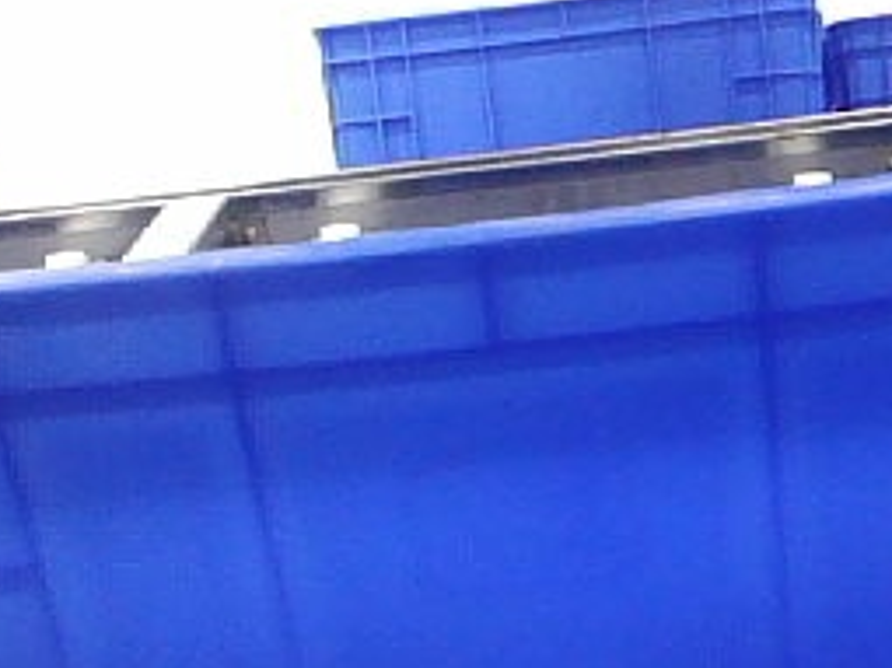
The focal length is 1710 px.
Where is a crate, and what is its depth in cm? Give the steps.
Pixel: (694, 54)
Edges: (330, 98), (820, 41)
Size in pixels = √((820 - 330)² + (98 - 41)²) = 493 px
Actual size ≈ 37.7 cm
Depth = focal length × actual size / size in pixels = 1710 × 37.7 / 493 = 130.8 cm
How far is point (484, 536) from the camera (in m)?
0.452
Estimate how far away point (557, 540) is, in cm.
45.3
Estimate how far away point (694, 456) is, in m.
0.443
